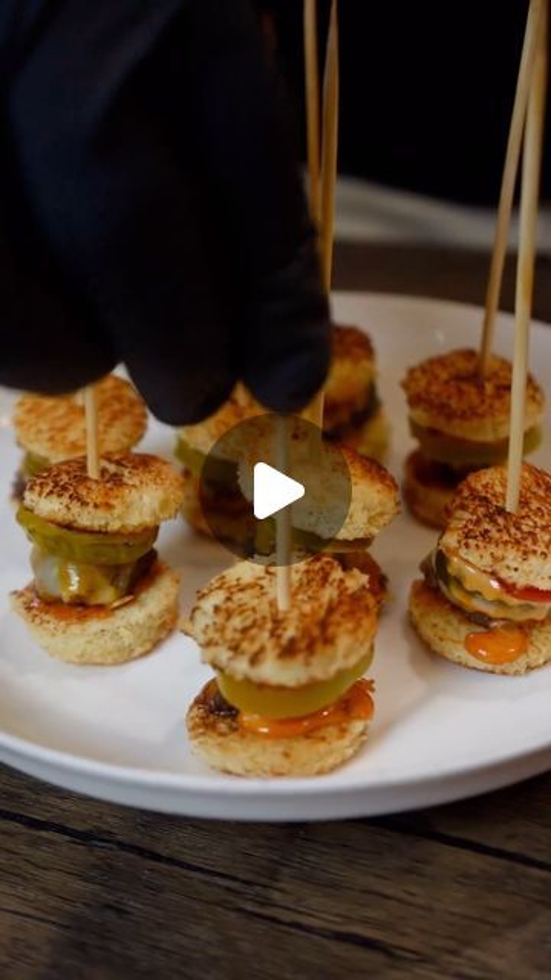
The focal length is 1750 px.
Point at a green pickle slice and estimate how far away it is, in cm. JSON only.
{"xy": [290, 695], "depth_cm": 36.6}
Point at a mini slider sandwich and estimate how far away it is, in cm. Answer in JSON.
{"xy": [283, 669], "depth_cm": 35.8}
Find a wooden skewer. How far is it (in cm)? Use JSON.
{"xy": [282, 521], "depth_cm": 36.3}
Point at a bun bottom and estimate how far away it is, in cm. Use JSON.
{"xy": [268, 751], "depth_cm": 37.2}
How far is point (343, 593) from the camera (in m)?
0.372
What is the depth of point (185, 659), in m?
0.419
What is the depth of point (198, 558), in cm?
46.3
